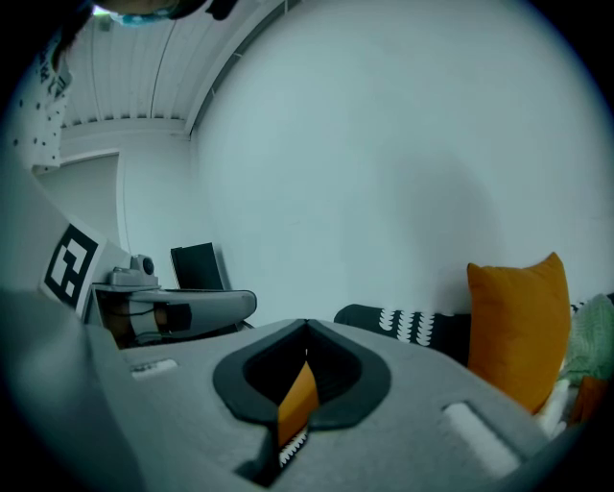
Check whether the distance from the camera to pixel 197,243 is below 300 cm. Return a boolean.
True
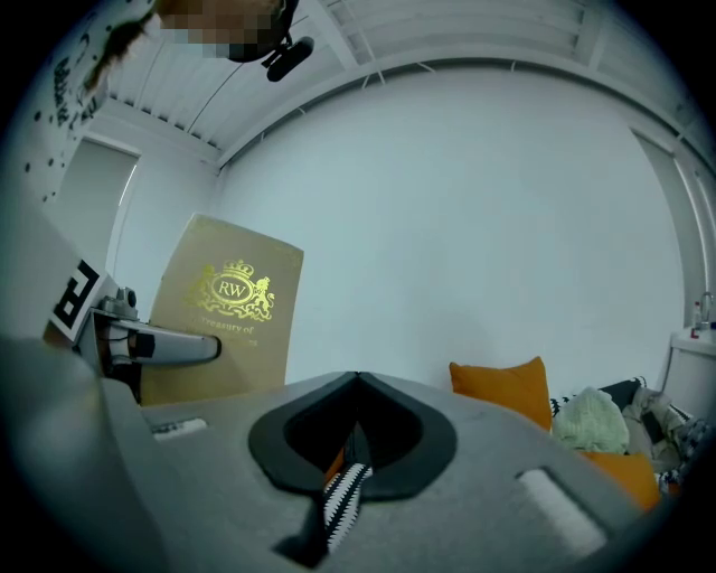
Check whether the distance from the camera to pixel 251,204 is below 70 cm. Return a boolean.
False
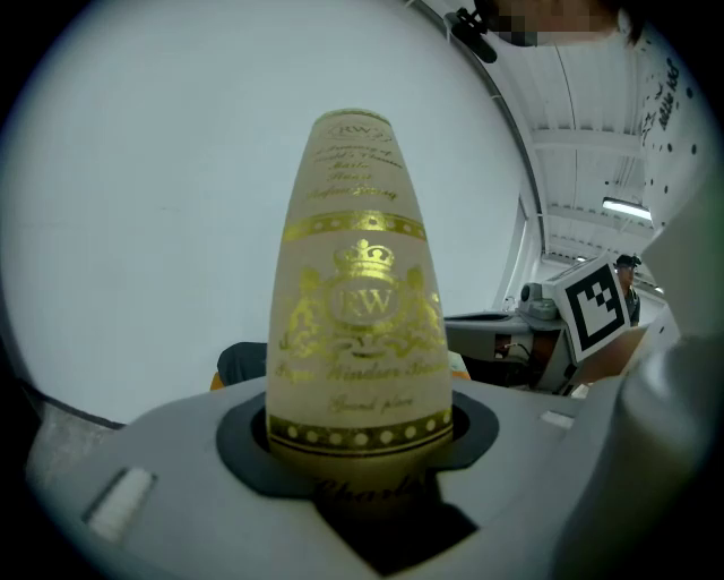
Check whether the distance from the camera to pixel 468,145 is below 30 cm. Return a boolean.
False
